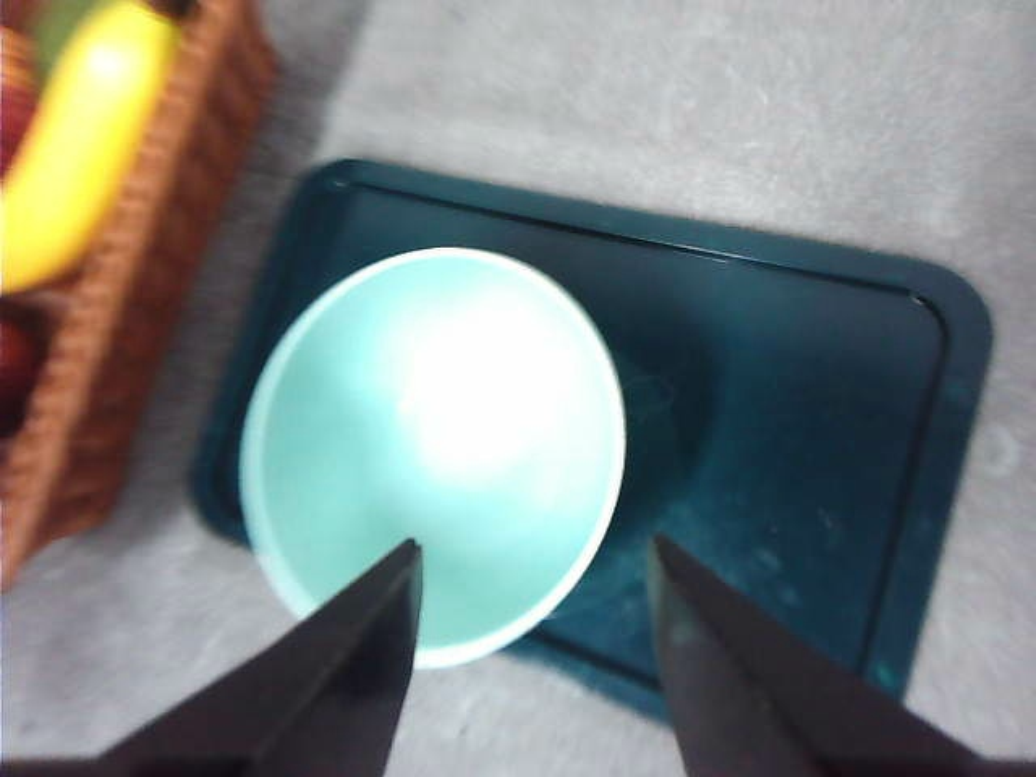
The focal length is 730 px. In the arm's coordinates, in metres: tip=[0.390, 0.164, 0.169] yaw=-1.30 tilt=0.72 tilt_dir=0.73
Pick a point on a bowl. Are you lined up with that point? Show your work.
Bowl: pixel (429, 439)
Spot straight below the gripper: (672, 574)
Offset right in the image ≈ -0.085 m
Offset up in the image ≈ 0.048 m
Image right, in the arm's axes = (cos(yaw), sin(yaw)) = (cos(-1.30), sin(-1.30)) = (0.267, -0.964)
Image up, in the arm's axes = (-sin(yaw), cos(yaw)) = (0.964, 0.267)
Move = offset right × image right + offset up × image up = -0.085 × (0.267, -0.964) + 0.048 × (0.964, 0.267) = (0.024, 0.095) m
Target = tip + move = (0.390, 0.164) + (0.024, 0.095) = (0.414, 0.259) m
Distance to move = √(0.024² + 0.095²) = 0.098 m
Lined up (within 0.02 m)? 0.098 ≥ 0.02, so no
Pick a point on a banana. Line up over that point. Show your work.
Banana: pixel (81, 131)
Spot straight below the gripper: (672, 574)
Offset right in the image ≈ -0.204 m
Offset up in the image ≈ 0.160 m
Image right, in the arm's axes = (cos(yaw), sin(yaw)) = (cos(-1.30), sin(-1.30)) = (0.267, -0.964)
Image up, in the arm's axes = (-sin(yaw), cos(yaw)) = (0.964, 0.267)
Move = offset right × image right + offset up × image up = -0.204 × (0.267, -0.964) + 0.160 × (0.964, 0.267) = (0.100, 0.239) m
Target = tip + move = (0.390, 0.164) + (0.100, 0.239) = (0.490, 0.403) m
Distance to move = √(0.100² + 0.239²) = 0.259 m
Already lined up (within 0.02 m)? 0.259 ≥ 0.02, so no
